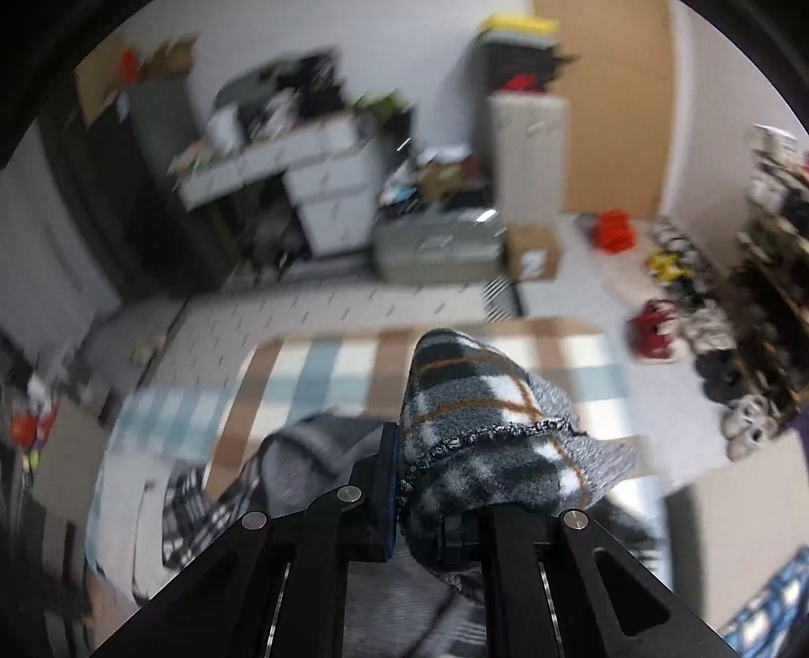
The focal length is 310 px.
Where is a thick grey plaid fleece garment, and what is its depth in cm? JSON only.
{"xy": [490, 433], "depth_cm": 8.8}
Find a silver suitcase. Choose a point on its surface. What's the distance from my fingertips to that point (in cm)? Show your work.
Where the fingertips would meet: at (415, 435), depth ~ 12.9 cm
Silver suitcase: at (459, 245), depth ~ 104.4 cm
Ahead = object depth - fingertip depth = 104.4 - 12.9 = 91.5 cm
Right of the fingertips ~ 16.2 cm
Down from the fingertips ~ -40.0 cm
Distance = sqrt(ahead**2 + right**2 + down**2) = sqrt(91.5**2 + 16.2**2 + (-40.0)**2) = 101.2 cm
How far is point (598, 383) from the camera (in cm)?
39.7
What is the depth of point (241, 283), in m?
1.567
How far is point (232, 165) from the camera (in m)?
0.968
